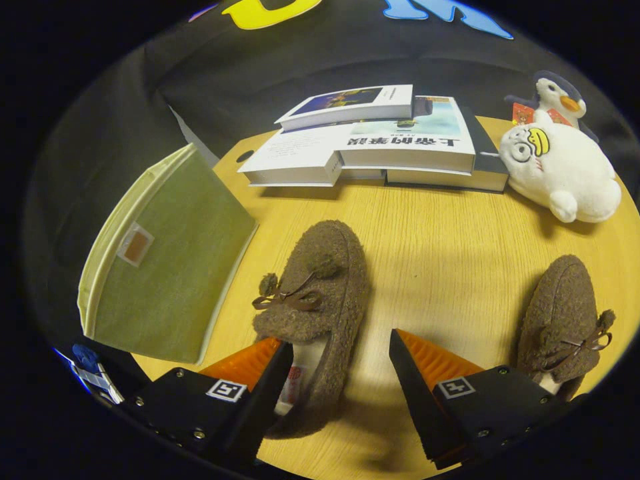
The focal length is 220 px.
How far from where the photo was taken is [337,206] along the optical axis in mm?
299

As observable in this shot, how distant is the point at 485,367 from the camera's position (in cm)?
11.9

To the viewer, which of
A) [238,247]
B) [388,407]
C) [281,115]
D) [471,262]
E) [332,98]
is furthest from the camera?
[281,115]

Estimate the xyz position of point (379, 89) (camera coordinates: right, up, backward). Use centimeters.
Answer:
(10.2, 33.3, -31.0)

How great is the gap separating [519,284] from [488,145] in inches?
8.59

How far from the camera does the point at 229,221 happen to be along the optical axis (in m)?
0.28

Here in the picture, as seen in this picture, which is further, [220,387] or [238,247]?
[238,247]

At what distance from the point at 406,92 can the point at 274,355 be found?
426 millimetres

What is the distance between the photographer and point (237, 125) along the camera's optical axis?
0.68 m

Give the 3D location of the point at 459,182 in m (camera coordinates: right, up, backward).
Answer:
(0.173, 0.087, -0.228)

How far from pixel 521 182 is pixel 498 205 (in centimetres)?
5.1

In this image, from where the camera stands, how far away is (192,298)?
8.96 inches

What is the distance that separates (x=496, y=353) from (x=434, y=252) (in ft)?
0.46

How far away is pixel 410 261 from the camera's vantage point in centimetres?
21.3

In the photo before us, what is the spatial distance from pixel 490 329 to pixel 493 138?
39.7 cm

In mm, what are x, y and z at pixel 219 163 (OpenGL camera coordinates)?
(-341, 294, -635)

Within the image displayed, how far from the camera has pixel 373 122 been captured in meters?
0.27

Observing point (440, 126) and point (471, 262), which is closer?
point (471, 262)

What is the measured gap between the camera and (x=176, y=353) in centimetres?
19.2

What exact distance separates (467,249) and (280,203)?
28.1 cm

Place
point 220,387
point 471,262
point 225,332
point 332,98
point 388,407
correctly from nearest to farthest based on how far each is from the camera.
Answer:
point 220,387, point 388,407, point 471,262, point 225,332, point 332,98

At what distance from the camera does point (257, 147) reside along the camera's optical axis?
22.60 inches

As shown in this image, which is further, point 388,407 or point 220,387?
point 388,407
